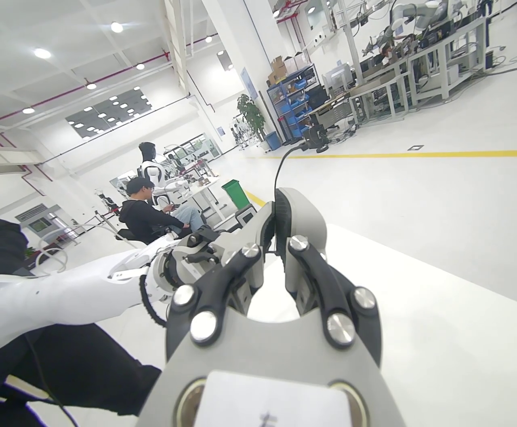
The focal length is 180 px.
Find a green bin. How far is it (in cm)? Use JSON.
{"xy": [232, 187], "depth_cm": 257.3}
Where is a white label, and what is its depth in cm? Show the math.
Pixel: (234, 399)
Endpoints: (201, 398), (347, 398)
Span in pixels = 347 - 201 = 146 px
Real span ≈ 3.7 cm
Depth = focal length · real span / span in pixels = 180 · 3.7 / 146 = 4.6 cm
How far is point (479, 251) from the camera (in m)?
0.962
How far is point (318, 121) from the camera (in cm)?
382.6
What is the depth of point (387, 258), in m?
0.418
